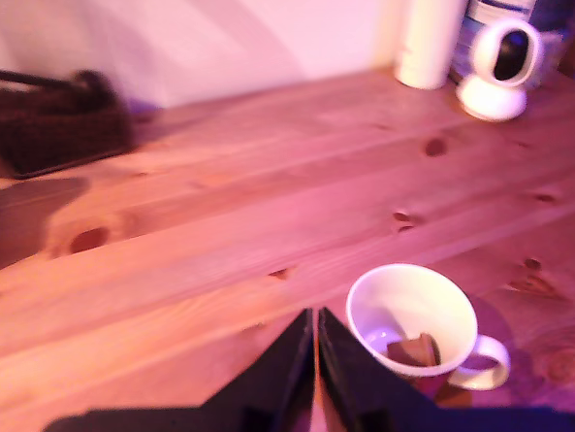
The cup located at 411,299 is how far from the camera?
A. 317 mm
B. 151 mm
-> A
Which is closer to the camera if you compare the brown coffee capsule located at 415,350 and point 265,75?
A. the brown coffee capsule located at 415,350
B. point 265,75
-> A
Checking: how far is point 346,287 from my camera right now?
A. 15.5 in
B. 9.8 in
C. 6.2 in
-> A
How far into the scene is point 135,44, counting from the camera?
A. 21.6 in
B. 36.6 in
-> A
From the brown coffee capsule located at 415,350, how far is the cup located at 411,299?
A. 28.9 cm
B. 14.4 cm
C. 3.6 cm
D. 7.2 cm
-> C
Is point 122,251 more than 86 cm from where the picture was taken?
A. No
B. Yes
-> A
